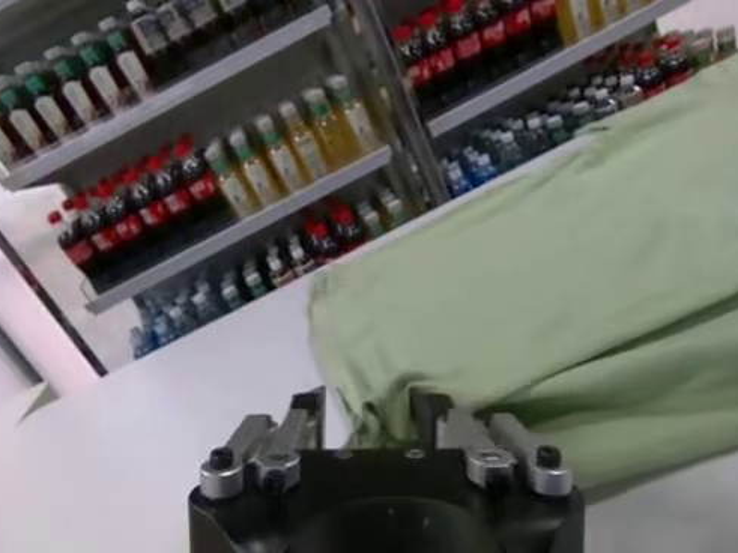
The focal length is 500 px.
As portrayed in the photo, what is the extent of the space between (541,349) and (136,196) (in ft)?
3.938

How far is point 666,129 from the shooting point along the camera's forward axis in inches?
17.59

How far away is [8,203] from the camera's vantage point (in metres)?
1.228

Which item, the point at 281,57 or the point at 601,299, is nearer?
the point at 601,299

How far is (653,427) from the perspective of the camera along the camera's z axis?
0.209 m

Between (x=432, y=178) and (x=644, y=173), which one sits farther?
(x=432, y=178)

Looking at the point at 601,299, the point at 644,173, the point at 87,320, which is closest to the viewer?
the point at 601,299

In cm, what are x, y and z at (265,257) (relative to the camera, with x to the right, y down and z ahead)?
(-31.4, -5.6, 147.7)

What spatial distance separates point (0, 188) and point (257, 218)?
666 mm

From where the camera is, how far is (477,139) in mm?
1493

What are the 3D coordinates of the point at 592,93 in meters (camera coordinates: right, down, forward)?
(0.612, -0.501, 1.403)

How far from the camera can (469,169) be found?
139.9 cm

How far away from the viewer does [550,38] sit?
1.328 metres

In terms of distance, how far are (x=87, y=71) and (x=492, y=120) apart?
1117 mm

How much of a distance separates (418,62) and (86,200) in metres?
0.918

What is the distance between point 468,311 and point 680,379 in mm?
135

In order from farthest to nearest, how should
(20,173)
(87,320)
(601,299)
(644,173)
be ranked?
(87,320), (20,173), (644,173), (601,299)

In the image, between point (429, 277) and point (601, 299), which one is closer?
point (601, 299)

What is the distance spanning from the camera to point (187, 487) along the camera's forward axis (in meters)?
0.299

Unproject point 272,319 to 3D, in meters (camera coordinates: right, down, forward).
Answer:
(-0.090, 0.039, 0.453)

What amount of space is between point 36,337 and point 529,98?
82.94 inches

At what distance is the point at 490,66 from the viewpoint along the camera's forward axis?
1316mm

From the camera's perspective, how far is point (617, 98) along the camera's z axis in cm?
137.3
